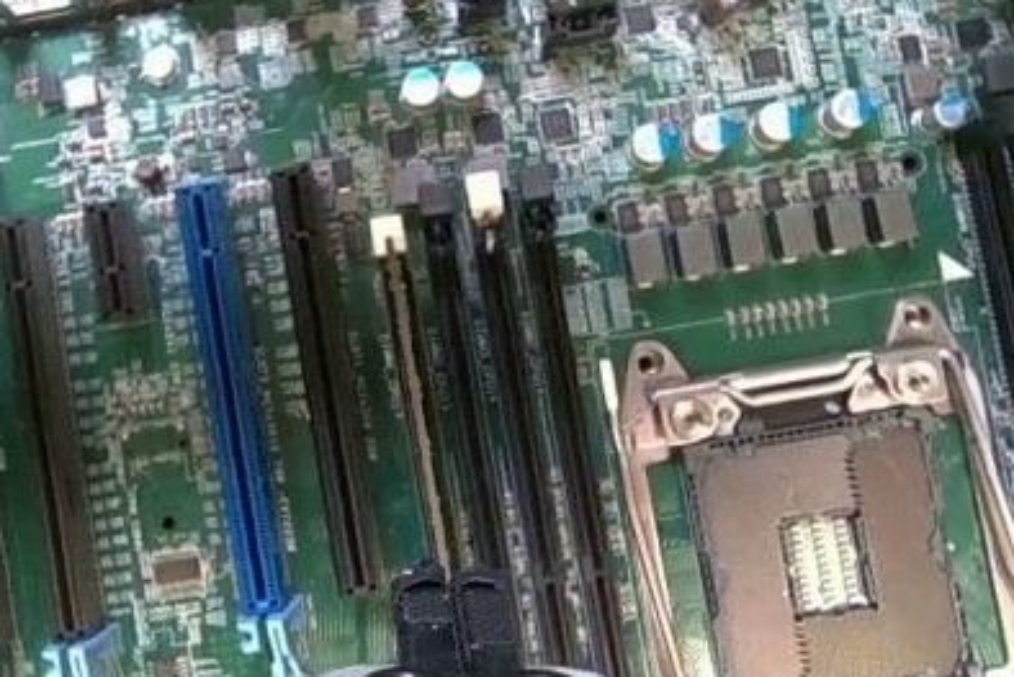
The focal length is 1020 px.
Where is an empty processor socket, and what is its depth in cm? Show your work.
Pixel: (822, 557)
Edge pixels: (712, 587), (941, 550)
Apparent size = √((941 - 712)² + (587 - 550)²) = 232 px
Real size ≈ 4.7 cm
Distance from the camera = focal length × real size / apparent size = 1020 × 4.7 / 232 = 20.7 cm
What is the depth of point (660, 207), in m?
0.214
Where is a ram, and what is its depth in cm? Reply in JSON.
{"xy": [415, 402], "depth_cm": 21.3}
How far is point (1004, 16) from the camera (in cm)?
21.4
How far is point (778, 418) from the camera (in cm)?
20.9
